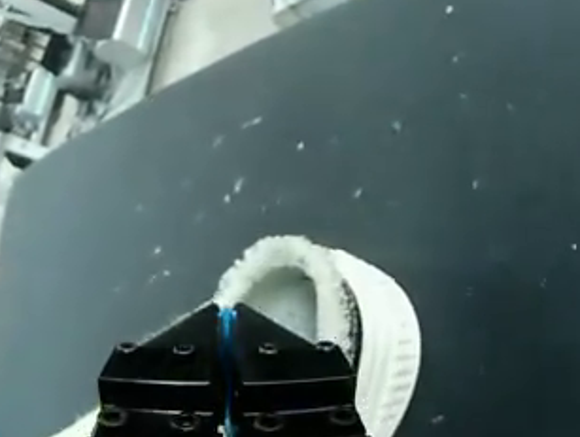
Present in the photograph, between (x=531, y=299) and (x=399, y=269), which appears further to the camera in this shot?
(x=399, y=269)

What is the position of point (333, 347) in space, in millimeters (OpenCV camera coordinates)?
(11, 30, 91)

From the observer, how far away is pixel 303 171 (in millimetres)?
200

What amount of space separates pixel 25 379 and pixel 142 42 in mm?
1764

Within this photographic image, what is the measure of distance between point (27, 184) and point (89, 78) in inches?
71.23

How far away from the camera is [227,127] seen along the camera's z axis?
0.800ft

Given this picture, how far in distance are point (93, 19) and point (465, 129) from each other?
199.7 centimetres

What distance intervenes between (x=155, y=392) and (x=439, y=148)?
14.0 cm

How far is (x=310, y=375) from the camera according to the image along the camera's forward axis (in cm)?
8.0

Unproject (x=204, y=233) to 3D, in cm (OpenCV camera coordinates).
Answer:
(-5.0, 0.9, 23.2)

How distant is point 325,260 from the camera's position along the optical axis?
0.425 feet

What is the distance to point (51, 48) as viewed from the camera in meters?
1.897

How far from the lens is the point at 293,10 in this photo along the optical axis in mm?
885

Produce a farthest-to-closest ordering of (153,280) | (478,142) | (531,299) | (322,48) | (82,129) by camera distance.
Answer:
(82,129)
(153,280)
(322,48)
(478,142)
(531,299)

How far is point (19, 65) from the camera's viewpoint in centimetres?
297.4

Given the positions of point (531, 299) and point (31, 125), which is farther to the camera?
point (31, 125)

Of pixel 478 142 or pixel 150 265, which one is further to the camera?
pixel 150 265

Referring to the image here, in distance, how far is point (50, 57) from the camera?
6.268 feet

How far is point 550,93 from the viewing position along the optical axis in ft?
0.432

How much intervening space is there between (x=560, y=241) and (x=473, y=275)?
0.120 feet

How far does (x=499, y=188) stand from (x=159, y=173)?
0.737 feet

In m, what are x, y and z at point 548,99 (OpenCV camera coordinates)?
(0.107, -0.043, 0.132)

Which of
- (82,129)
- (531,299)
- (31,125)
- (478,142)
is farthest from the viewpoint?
(31,125)
